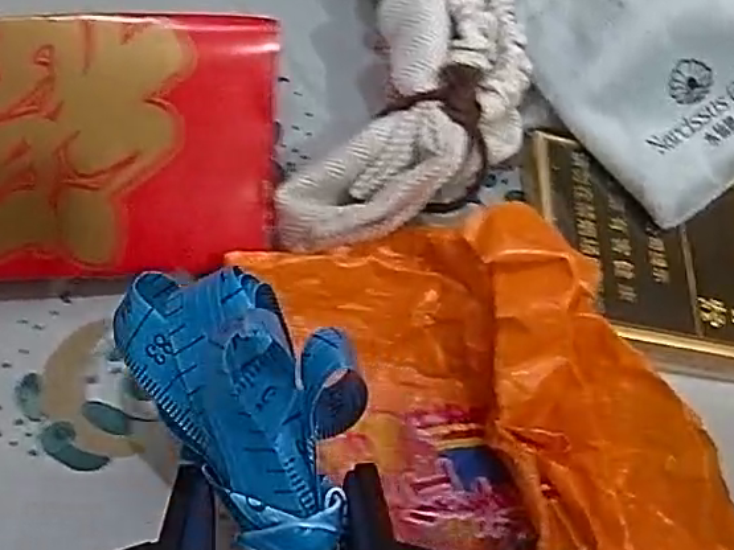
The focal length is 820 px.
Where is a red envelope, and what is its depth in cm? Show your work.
Location: (61, 146)
Edge pixels: (57, 16), (63, 280)
Apparent size = √((63 − 57)² + (280 − 16)²) = 264 px
Real size ≈ 5.3 cm
Depth = focal length × real size ÷ apparent size = 820 × 5.3 ÷ 264 = 16.5 cm
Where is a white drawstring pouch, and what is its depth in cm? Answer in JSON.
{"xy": [669, 66], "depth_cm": 19.4}
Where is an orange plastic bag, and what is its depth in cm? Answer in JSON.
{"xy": [552, 460], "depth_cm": 14.5}
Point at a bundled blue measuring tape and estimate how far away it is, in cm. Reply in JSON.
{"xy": [258, 421], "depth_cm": 11.2}
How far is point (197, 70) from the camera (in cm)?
15.9
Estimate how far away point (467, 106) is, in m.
0.176
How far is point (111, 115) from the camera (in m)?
0.158
